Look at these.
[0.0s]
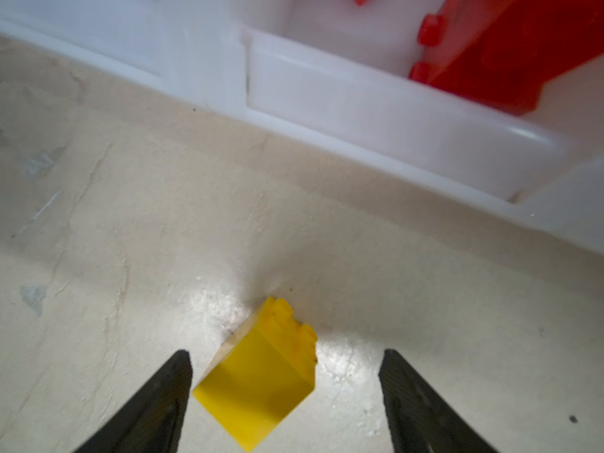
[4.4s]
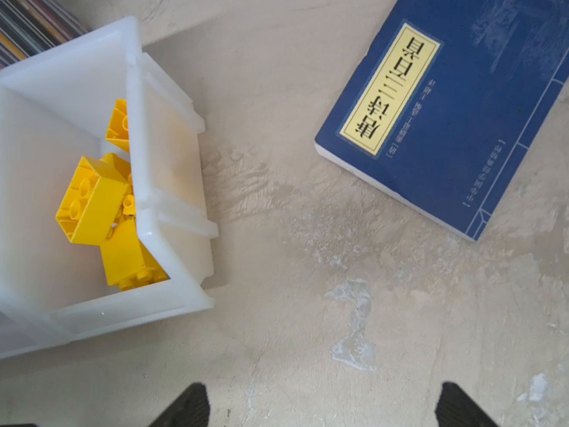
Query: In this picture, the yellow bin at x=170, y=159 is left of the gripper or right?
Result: Left.
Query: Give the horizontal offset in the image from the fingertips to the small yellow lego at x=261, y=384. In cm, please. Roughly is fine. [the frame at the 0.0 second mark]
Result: Left: 1 cm.
